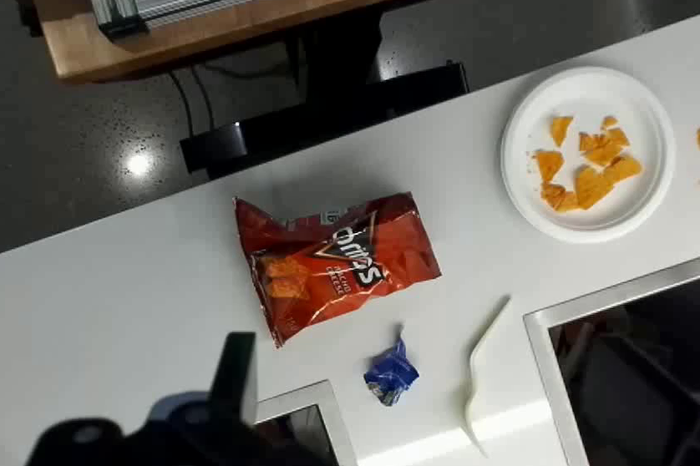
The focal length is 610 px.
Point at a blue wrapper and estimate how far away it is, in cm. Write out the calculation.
Pixel: (391, 374)
Endpoints: (378, 353), (413, 384)
Apparent size = √((413 − 378)² + (384 − 353)²) = 47 px
True size ≈ 4.1 cm
Depth = focal length × true size ÷ apparent size = 610 × 4.1 ÷ 47 = 53.2 cm
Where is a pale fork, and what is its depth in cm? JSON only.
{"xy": [477, 367], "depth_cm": 55.4}
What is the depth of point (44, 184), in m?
1.437
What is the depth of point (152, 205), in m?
0.548
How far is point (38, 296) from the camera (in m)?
0.553
